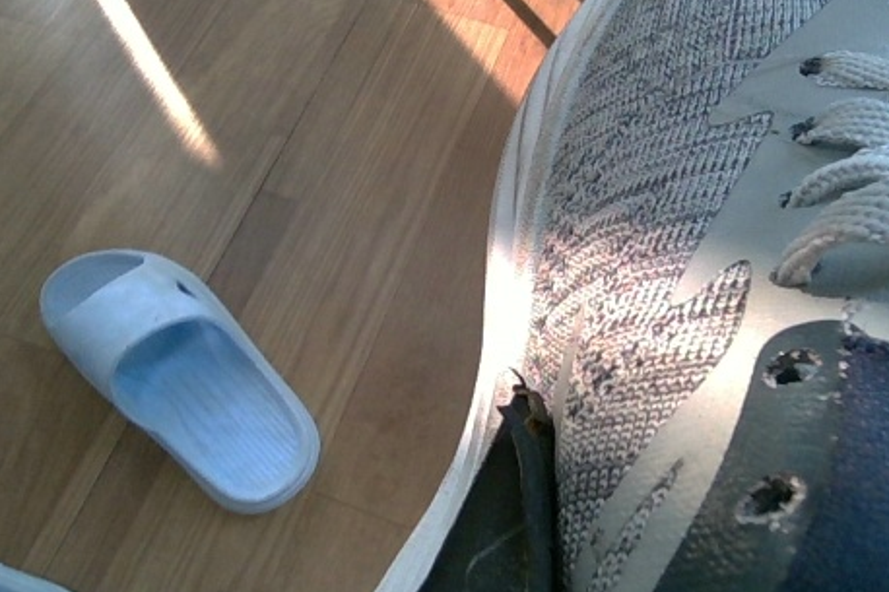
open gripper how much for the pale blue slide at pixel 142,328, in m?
0.093 m

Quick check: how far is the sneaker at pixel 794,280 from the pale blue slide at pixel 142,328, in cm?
53.9 cm

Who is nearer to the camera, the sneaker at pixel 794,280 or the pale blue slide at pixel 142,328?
the sneaker

